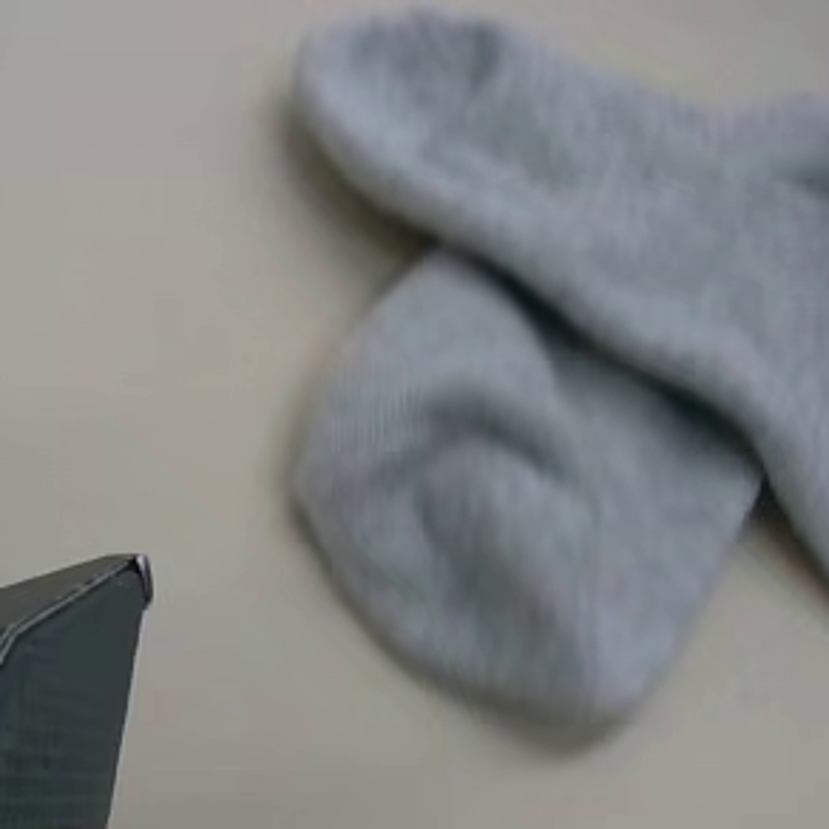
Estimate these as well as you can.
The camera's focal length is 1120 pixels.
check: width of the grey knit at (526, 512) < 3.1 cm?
Nope
